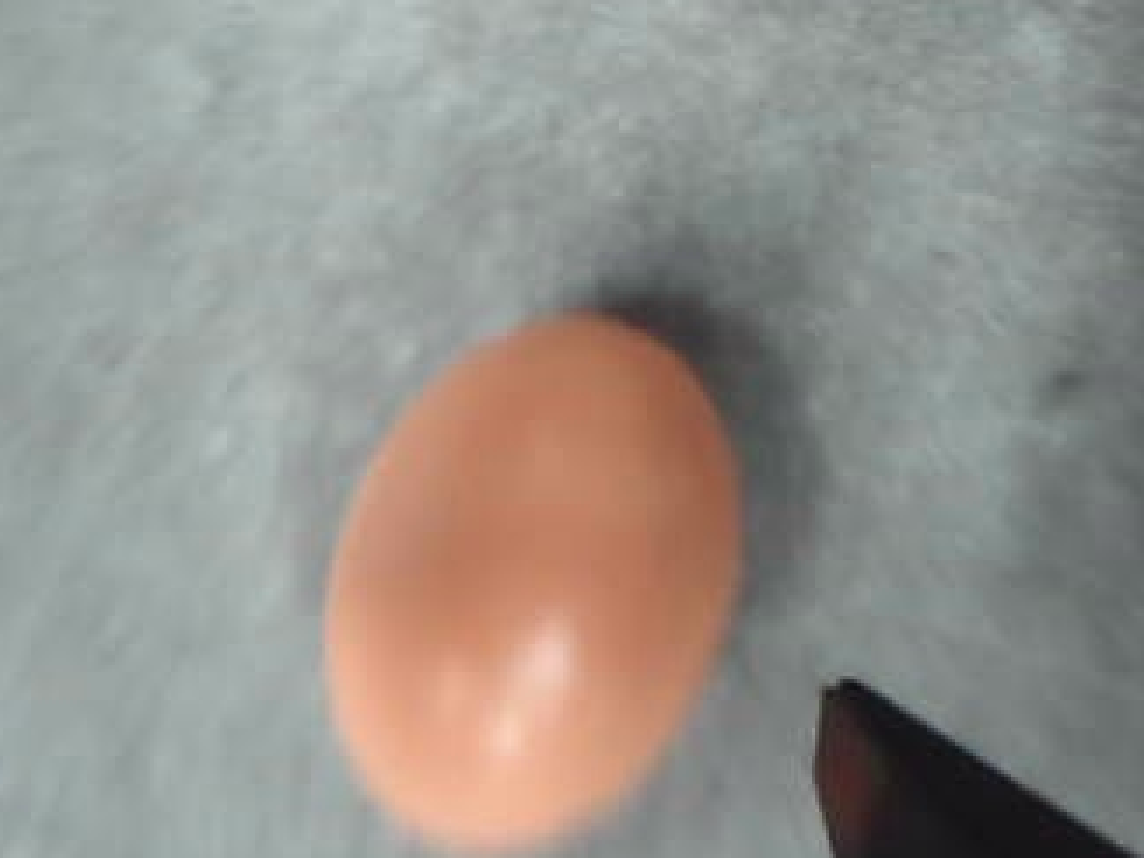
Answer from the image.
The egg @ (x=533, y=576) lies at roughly 6 in from the camera.
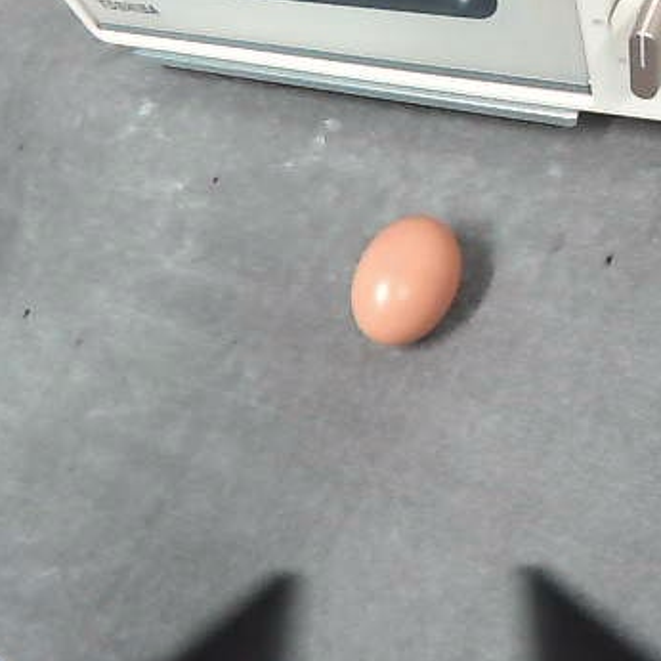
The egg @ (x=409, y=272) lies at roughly 14 in from the camera.
